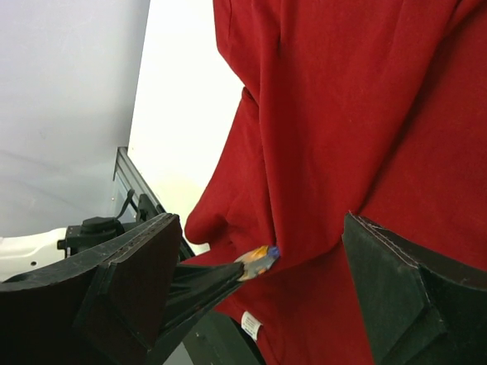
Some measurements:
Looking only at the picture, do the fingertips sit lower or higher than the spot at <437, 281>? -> The fingertips are higher in the picture.
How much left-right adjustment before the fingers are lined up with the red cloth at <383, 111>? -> My estimate is 90 millimeters to the right.
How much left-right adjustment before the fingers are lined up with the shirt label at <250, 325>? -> My estimate is 10 millimeters to the left.
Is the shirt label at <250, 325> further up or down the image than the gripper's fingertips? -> The shirt label at <250, 325> is further down in the image.
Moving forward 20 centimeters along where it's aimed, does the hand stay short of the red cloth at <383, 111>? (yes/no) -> No
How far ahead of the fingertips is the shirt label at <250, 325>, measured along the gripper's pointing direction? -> The shirt label at <250, 325>: 13 millimeters.
